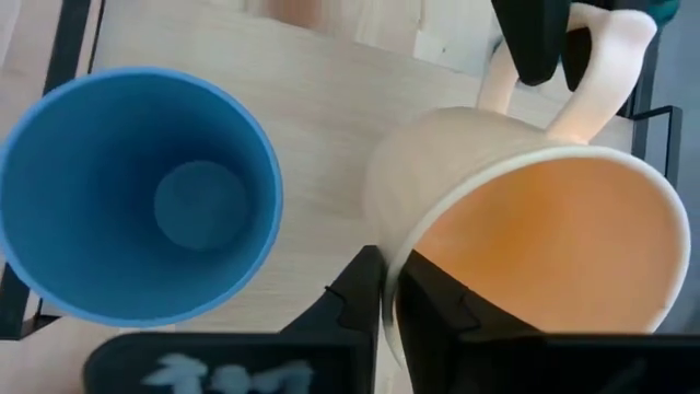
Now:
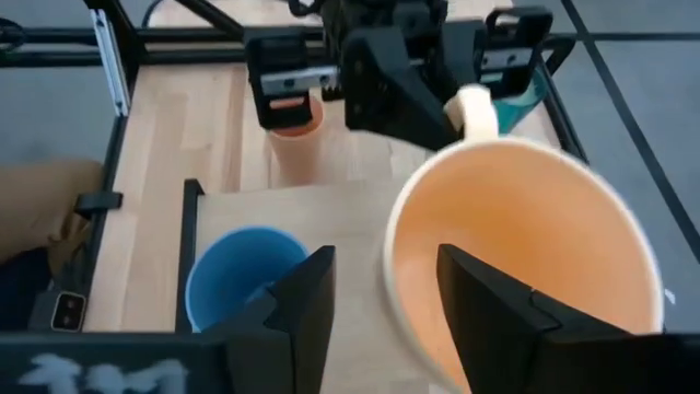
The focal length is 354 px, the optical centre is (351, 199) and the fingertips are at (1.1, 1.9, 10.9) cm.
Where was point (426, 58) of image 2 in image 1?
out of view
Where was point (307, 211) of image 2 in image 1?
[287, 66]
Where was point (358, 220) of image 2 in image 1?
[361, 108]
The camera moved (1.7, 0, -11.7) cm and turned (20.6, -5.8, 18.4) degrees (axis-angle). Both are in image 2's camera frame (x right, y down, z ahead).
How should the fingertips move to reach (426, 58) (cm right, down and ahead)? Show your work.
Match in image 1: out of view, so can't triangulate
Depth ≈ 21.1 cm
Right of the camera = (x - centre x) × depth / focal length = (426 - 351) × 21.1 / 354 = 4.5 cm
Down from the camera = (y - centre y) × depth / focal length = (58 - 199) × 21.1 / 354 = -8.4 cm
From the fingertips = (right, down, depth) - fingertips = (4.5, -8.4, 21.1) - (1.1, 1.9, 10.9) = (3.4, -10.3, 10.2) cm
Between the fingers? no
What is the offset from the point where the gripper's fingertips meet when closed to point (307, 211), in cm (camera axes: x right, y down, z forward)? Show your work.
Match in image 1: (287, 66)
Lens distortion: small
With the camera's turn undone = (287, 66) rotated by (-20.6, 5.8, -18.4) degrees = (309, 217)
Shift in y = 217 - 211 = 6 px, too small to triangulate
Depth ≈ 36.1 cm
Right of the camera = (x - centre x) × depth / focal length = (307 - 351) × 36.1 / 354 = -4.5 cm
Down from the camera = (y - centre y) × depth / focal length = (211 - 199) × 36.1 / 354 = 1.2 cm
From the fingertips = (right, down, depth) - fingertips = (-4.5, 1.2, 36.1) - (1.1, 1.9, 10.9) = (-5.6, -0.7, 25.2) cm
Between the fingers? no
